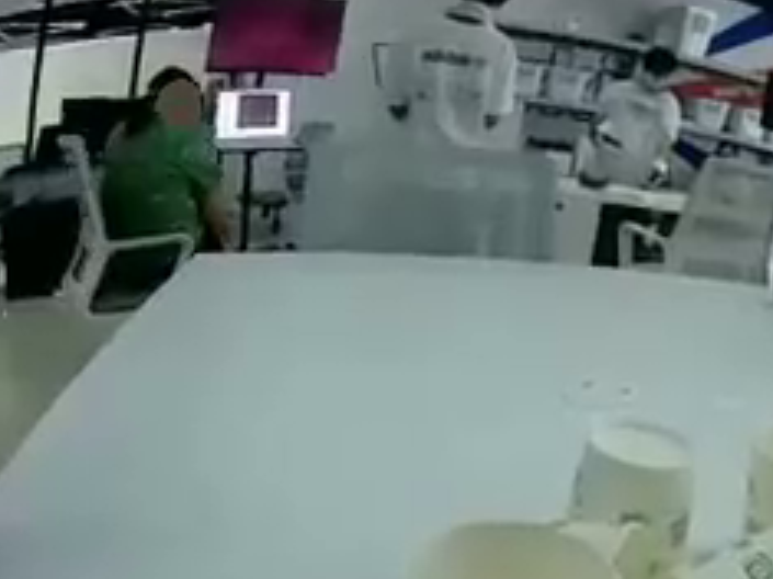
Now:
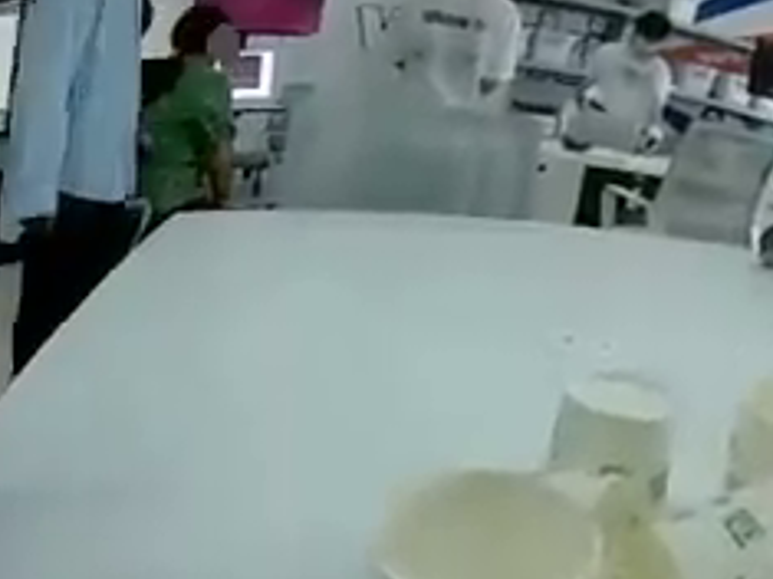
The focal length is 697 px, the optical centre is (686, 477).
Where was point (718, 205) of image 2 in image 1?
[736, 242]
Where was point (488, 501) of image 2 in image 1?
[513, 552]
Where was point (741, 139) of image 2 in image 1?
[756, 174]
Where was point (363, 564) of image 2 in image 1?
out of view
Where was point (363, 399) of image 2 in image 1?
[387, 445]
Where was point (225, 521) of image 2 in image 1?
[253, 566]
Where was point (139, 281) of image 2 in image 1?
[162, 323]
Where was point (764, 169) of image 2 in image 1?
out of view
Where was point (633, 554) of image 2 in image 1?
out of view
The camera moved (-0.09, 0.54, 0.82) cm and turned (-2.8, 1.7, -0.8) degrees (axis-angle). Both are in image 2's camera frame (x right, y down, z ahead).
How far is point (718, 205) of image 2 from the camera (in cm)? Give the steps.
Match in image 1: (736, 242)
Lens distortion: too large to triangulate
Depth: about 245.7 cm
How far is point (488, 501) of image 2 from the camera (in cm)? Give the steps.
Match in image 1: (513, 552)
Lens distortion: small
With the camera's turn undone = (513, 552) rotated by (2.8, -1.7, 0.8) degrees = (491, 516)
Shift in y = 516 - 501 = 15 px
Pixels from centre = 516 - 477 = 39 px
Depth = (focal length * move down - pixels from centre * move ahead) / shift = (697 * 0.54 - 39 * 0.82) / 15 = (376.38 - 31.98) / 15 = 344.4 / 15 = 23.0 cm
